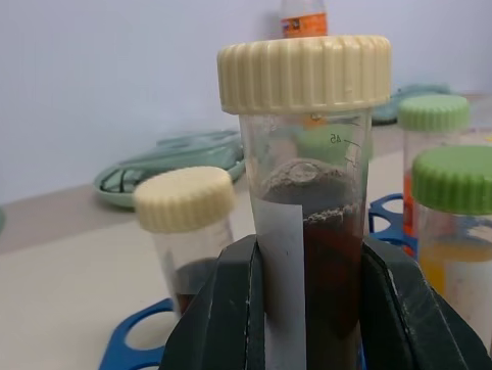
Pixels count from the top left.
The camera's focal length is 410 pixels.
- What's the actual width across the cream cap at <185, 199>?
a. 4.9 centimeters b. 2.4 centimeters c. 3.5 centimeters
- c. 3.5 centimeters
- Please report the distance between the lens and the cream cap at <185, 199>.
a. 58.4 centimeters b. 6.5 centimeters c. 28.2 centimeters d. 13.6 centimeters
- d. 13.6 centimeters
